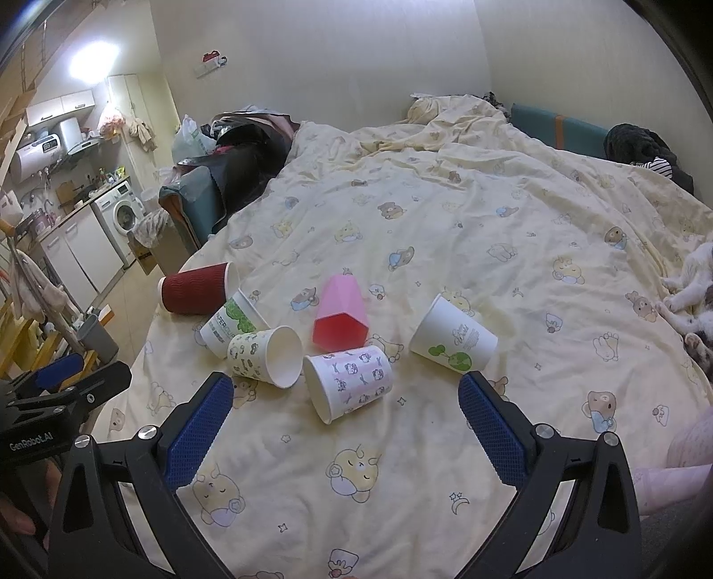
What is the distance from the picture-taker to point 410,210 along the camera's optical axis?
0.552m

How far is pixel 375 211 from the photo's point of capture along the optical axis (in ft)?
1.893

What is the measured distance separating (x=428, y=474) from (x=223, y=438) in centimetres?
21.1

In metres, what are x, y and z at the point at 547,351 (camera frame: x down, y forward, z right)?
(0.065, 0.253, 0.236)

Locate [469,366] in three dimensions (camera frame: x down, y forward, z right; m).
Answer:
(0.070, 0.249, 0.124)

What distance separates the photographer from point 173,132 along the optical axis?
2.501m

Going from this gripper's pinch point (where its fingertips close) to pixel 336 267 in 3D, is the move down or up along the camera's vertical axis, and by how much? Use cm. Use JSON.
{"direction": "up", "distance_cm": 8.4}

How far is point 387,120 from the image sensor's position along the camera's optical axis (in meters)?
1.385

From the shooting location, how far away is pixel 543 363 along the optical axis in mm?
244

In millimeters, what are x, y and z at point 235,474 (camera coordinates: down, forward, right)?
(176, 213, -108)

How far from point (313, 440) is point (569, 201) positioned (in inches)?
25.72

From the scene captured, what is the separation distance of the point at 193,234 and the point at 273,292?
13.78 inches

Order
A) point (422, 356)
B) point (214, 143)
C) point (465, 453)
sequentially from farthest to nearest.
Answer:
1. point (214, 143)
2. point (422, 356)
3. point (465, 453)

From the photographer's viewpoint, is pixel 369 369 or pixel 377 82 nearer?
pixel 369 369

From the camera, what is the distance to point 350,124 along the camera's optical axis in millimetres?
1408

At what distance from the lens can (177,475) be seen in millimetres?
59

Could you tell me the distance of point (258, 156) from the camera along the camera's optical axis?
1.036 metres

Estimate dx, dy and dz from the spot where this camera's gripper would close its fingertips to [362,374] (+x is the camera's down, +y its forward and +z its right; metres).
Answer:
(0.034, 0.112, 0.014)

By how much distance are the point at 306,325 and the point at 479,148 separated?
35.85 inches

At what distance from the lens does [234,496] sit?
0.195 m

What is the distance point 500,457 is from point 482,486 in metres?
0.165

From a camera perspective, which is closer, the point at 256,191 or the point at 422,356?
the point at 422,356

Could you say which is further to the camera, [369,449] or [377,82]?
[377,82]

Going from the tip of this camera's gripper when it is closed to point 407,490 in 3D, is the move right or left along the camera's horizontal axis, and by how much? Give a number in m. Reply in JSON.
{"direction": "right", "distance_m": 0.052}

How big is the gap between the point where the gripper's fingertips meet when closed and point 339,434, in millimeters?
152

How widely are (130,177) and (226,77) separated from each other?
184.1 centimetres

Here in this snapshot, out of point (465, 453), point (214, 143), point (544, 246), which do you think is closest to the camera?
point (465, 453)
